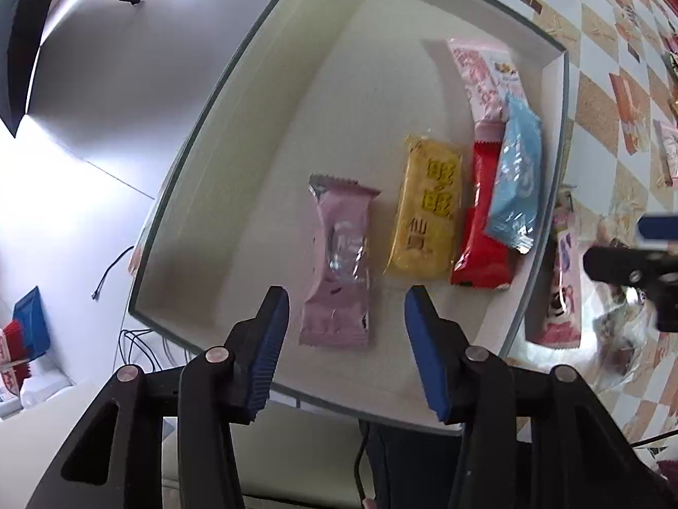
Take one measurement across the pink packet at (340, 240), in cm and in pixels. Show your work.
True span ≈ 9.0 cm
Endpoints: (334, 345), (344, 180)
Span in pixels = √((344 − 334)² + (345 − 180)²) = 165 px
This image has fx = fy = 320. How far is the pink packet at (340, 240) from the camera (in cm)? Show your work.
Depth = focal length × true span ÷ span in pixels = 320 × 9.0 ÷ 165 = 17.5 cm
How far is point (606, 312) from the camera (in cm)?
18.8
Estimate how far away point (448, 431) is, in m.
0.142
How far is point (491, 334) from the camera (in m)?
0.166
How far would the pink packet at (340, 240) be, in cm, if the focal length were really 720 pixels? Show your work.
Depth = focal length × true span ÷ span in pixels = 720 × 9.0 ÷ 165 = 39.3 cm
